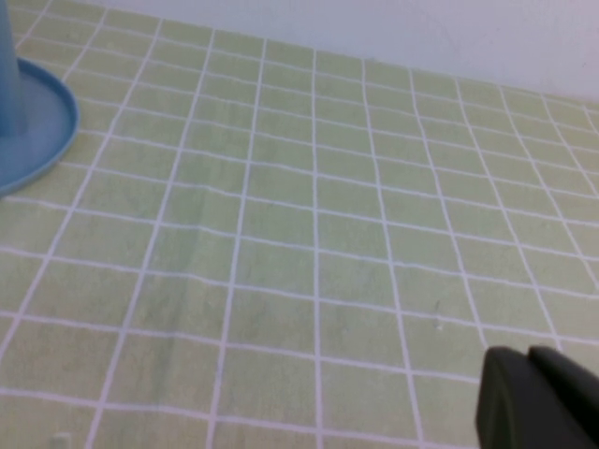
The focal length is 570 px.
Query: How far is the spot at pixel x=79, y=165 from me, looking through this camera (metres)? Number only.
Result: 0.368
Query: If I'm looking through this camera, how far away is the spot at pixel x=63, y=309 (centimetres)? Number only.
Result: 28.8
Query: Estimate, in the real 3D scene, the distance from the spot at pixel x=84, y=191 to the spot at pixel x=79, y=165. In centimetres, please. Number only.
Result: 2.6
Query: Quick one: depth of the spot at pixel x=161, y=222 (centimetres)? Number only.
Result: 34.9
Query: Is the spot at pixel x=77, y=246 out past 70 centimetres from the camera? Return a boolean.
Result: false
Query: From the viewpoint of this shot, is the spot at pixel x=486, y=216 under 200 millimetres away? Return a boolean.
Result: false
